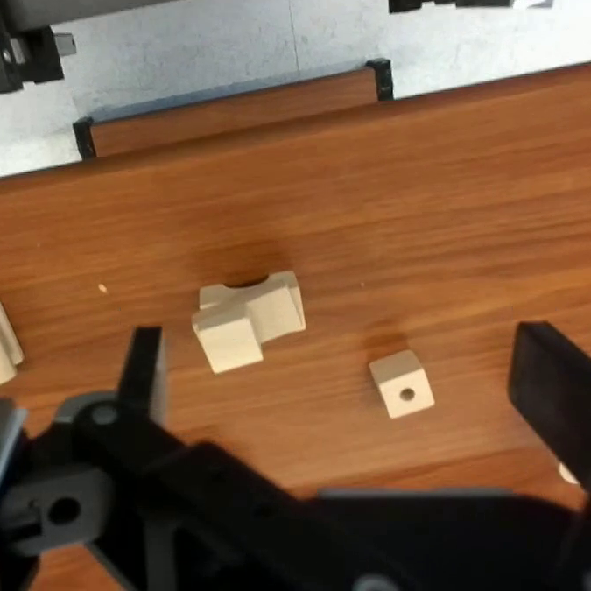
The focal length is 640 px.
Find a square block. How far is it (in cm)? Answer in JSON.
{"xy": [404, 384], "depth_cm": 42.0}
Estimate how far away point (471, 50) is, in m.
1.10
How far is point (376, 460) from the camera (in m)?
0.47
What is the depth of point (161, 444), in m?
0.10
